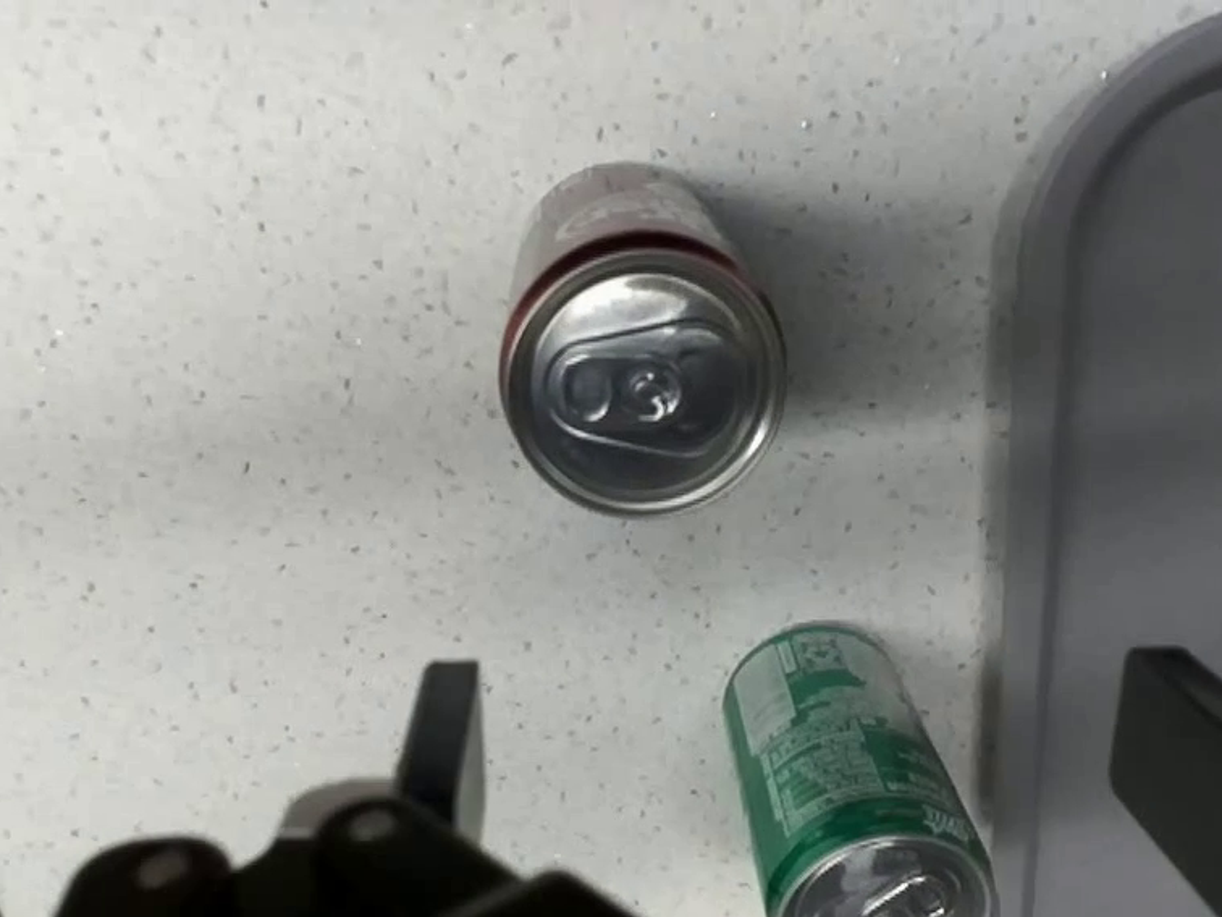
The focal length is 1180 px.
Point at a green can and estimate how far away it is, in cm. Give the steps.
Location: (872, 859)
Opposite edges: (749, 819), (948, 776)
Apparent size = √((948 − 749)² + (819 − 776)²) = 204 px
Real size ≈ 5.2 cm
Distance = focal length × real size / apparent size = 1180 × 5.2 / 204 = 30.1 cm
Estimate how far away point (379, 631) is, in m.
0.368
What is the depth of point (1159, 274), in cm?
32.0
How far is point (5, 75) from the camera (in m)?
0.296
